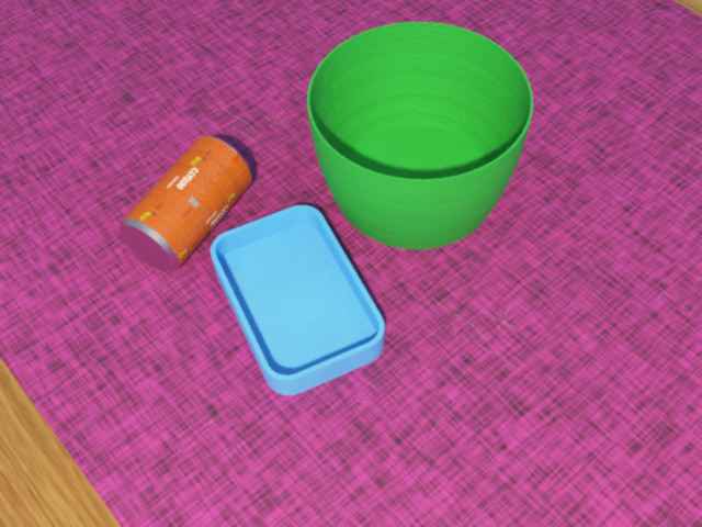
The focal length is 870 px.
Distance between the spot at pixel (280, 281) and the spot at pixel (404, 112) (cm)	23.0
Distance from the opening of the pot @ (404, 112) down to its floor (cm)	11.7
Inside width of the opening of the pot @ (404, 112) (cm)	19.2
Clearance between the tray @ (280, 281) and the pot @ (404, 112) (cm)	1.9
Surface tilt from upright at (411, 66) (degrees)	7
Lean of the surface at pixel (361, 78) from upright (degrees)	7
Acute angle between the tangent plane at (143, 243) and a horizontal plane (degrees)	90
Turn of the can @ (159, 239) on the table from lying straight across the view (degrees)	59
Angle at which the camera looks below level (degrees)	55
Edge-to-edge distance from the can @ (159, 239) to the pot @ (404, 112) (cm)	6.7
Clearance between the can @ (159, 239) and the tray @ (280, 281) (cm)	1.2
